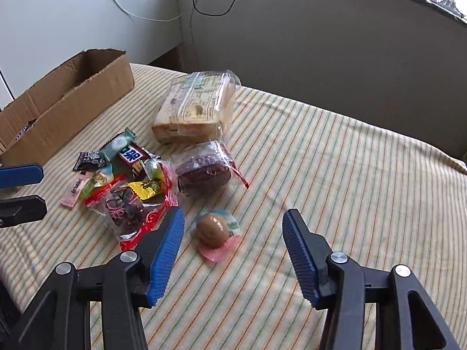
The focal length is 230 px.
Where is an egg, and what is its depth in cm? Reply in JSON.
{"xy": [212, 232], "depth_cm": 17.4}
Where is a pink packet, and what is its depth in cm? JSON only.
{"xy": [82, 177], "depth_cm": 22.5}
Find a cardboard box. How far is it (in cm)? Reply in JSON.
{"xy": [73, 93], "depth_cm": 24.2}
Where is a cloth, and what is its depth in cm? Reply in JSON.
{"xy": [233, 331], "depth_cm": 13.0}
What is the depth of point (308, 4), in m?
0.495
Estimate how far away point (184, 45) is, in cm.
78.5
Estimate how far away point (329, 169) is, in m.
0.227
